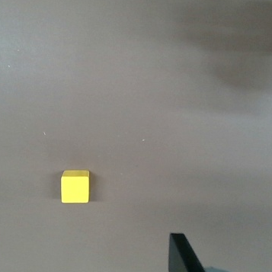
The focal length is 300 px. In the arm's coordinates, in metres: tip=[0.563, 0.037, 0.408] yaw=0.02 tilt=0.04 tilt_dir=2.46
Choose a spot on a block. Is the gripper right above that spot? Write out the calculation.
Block: at (75, 187)
Spot straight below the gripper: (103, 144)
Gap right in the image: about -0.049 m
Gap up in the image: about -0.071 m
Image right, in the arm's axes = (cos(yaw), sin(yaw)) = (cos(0.02), sin(0.02)) = (1.000, 0.020)
Image up, in the arm's axes = (-sin(yaw), cos(yaw)) = (-0.020, 1.000)
Move = gap right * image right + gap up * image up = -0.049 * (1.000, 0.020) + (-0.071) * (-0.020, 1.000) = (-0.048, -0.072) m
New position = tip + move = (0.563, 0.037) + (-0.048, -0.072) = (0.515, -0.035) m
Length of the move = sqrt((-0.048)^2 + (-0.072)^2) = 0.087 m
Lined up (within 0.02 m)? 0.087 >= 0.02, so no
